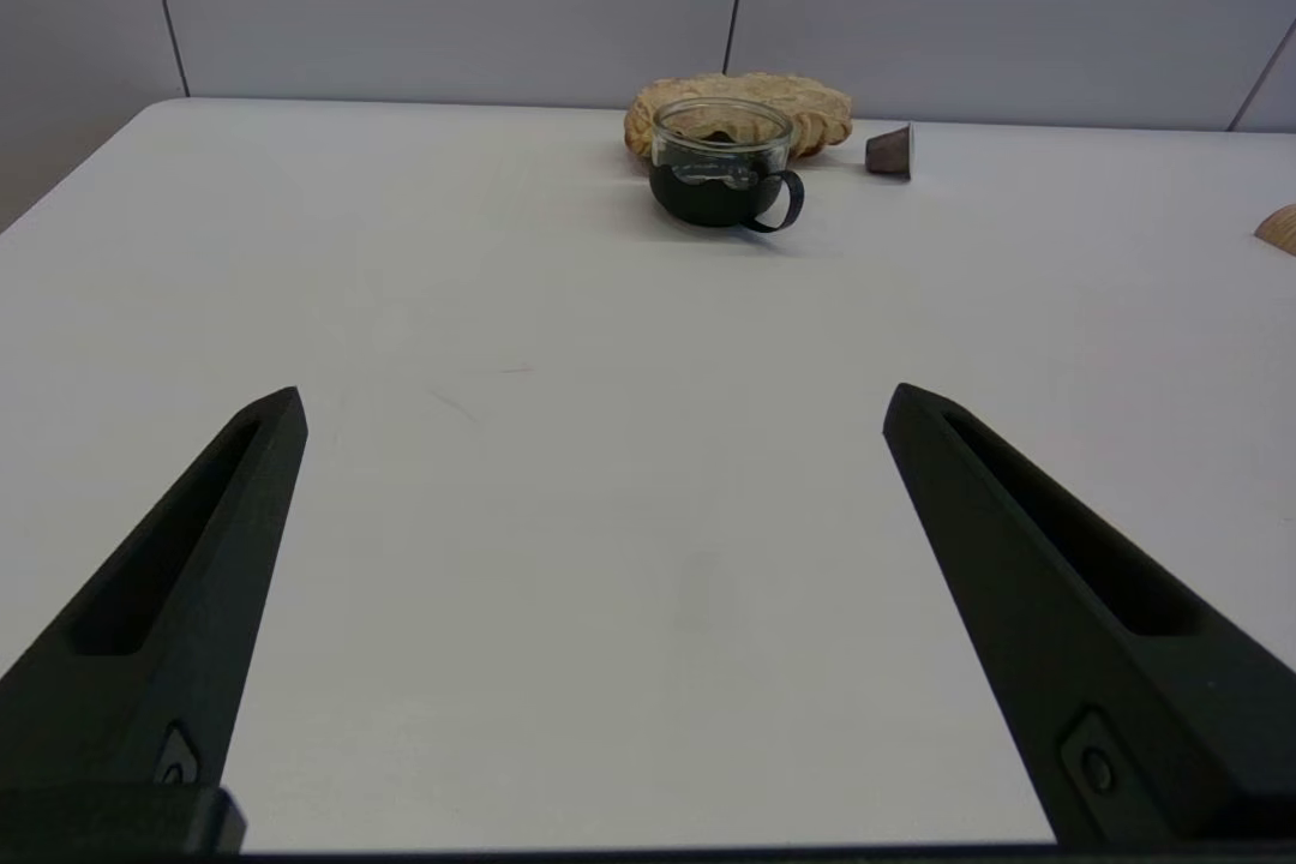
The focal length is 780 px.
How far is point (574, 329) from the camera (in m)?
0.358
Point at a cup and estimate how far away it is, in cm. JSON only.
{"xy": [720, 175], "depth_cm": 41.1}
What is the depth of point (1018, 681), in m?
0.088
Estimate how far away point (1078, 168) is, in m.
0.529
